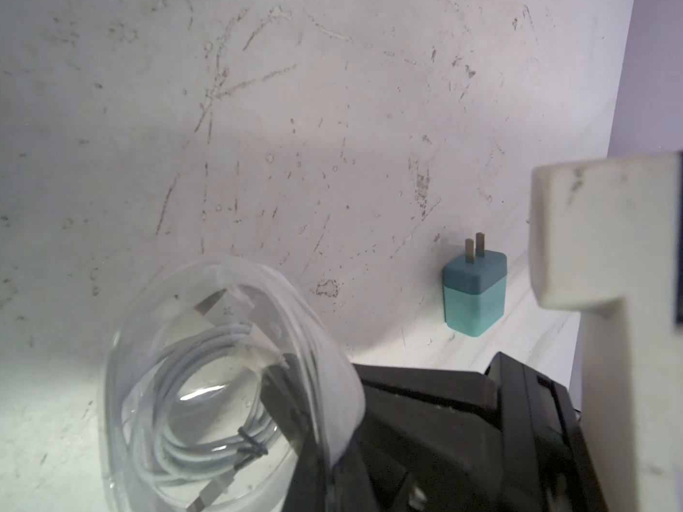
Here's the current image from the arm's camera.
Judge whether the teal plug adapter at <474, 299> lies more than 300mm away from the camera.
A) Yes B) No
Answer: B) No
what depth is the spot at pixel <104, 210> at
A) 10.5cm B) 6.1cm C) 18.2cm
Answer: A) 10.5cm
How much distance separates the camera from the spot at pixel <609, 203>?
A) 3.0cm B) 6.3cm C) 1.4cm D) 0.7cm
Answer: B) 6.3cm
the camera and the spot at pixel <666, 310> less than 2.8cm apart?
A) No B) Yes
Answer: A) No
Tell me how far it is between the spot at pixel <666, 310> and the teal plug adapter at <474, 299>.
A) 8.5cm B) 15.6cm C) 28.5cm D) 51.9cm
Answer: B) 15.6cm
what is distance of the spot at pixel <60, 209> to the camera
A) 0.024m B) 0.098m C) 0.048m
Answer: B) 0.098m
